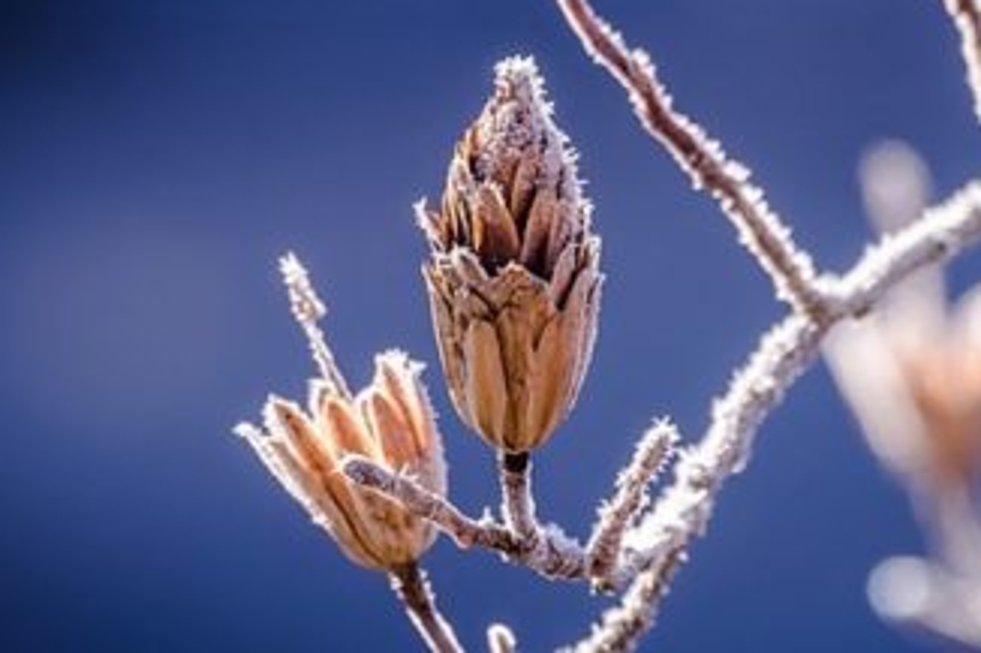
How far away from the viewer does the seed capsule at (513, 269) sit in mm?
Around 410 millimetres.
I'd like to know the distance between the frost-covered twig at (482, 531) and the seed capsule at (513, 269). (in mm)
Best guess: 37 millimetres.
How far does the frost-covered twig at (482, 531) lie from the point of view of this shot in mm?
Close to 419 millimetres.
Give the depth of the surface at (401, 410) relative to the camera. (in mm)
457 millimetres from the camera.
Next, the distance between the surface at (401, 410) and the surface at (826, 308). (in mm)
They're about 66 millimetres apart.
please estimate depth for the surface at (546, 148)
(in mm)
Maybe 407 millimetres.
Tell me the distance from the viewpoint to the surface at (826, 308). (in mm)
It's about 466 millimetres away.
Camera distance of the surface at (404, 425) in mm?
456 millimetres, roughly.
